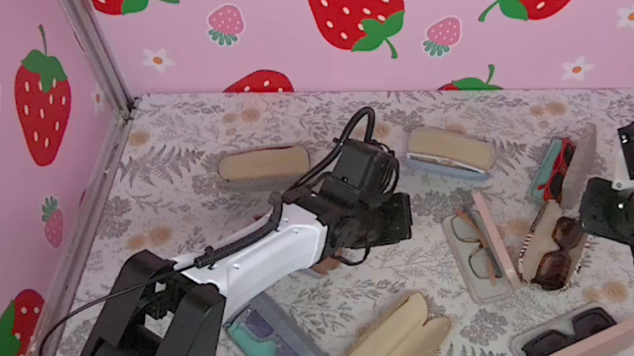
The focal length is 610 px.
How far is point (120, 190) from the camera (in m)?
1.103
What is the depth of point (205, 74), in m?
1.217
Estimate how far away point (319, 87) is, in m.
1.258
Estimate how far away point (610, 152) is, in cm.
115.6
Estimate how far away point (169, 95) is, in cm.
124.1
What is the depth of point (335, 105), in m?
1.236
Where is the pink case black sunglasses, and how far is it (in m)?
(548, 353), 0.820 m
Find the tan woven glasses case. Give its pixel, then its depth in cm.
(403, 340), 91.3 cm
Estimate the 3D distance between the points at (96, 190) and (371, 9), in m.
0.619
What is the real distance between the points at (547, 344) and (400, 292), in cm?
23.3
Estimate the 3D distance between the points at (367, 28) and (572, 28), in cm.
38.4
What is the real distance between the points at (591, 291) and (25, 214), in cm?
91.4
